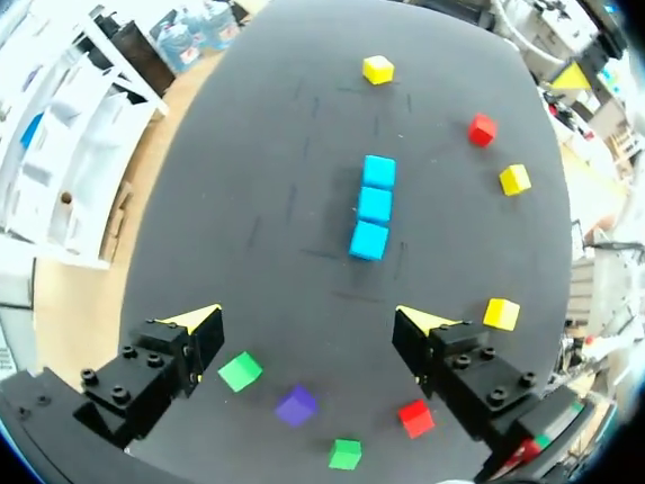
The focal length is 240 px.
Input: Of the green cube at (243,369) and the blue cube at (368,243), how many sit further right in the photo than the blue cube at (368,243): none or one?
Output: None
Input: Suppose the blue cube at (368,243) is moved to where the green cube at (243,369) now sits. Which way does it go in the image, right or left?
Output: Left
